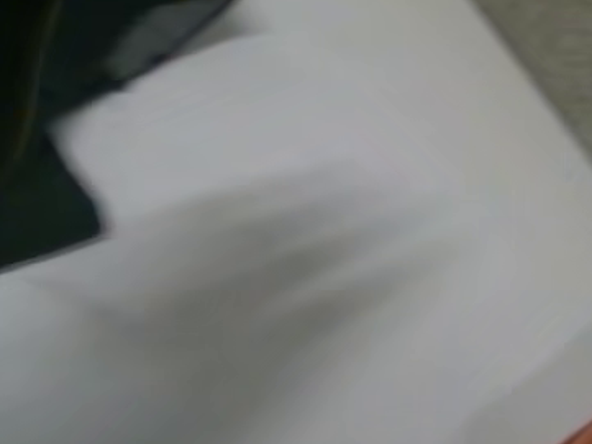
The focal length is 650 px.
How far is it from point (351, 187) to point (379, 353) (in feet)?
0.324

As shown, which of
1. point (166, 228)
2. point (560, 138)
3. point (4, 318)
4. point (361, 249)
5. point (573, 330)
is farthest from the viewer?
point (560, 138)

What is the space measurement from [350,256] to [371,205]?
43mm

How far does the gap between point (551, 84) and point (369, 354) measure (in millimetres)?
414

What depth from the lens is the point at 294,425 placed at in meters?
0.273

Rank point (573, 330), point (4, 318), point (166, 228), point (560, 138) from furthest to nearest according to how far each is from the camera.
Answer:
point (560, 138)
point (573, 330)
point (166, 228)
point (4, 318)

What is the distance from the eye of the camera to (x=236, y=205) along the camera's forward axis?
1.040ft

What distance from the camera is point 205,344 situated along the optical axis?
0.271 meters

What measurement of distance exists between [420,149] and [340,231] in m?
0.118

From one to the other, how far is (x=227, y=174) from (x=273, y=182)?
2.6cm

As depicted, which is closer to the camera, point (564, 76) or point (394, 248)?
point (394, 248)

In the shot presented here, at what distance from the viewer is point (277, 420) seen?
10.66 inches

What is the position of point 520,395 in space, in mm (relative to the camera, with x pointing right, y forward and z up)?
(123, 356, -95)

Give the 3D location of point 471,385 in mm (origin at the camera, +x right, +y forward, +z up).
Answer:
(92, 340, -85)

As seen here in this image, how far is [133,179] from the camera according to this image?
29.4cm

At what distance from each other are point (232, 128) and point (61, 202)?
0.104m

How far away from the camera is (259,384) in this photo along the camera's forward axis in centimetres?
27.4

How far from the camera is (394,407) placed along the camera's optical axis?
0.305 metres

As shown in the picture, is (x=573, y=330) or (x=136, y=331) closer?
(x=136, y=331)

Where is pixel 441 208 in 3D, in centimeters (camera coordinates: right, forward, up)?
(9.4, 41.0, 0.9)

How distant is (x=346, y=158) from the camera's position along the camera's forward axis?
1.256 feet

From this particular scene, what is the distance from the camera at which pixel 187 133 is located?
325 millimetres
